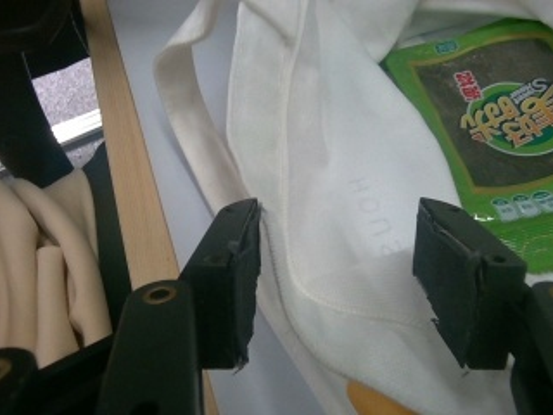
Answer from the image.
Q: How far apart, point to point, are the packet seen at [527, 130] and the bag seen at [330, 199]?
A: Close to 113 mm.
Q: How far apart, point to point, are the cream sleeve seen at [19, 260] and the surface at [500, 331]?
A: Close to 307 mm.
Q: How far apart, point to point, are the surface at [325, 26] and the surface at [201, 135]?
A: Close to 90 mm.
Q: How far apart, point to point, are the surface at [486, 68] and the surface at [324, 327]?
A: Close to 182 mm.
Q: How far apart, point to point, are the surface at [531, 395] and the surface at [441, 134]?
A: Close to 151 mm.
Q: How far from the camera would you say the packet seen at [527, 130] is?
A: 182 mm, roughly.
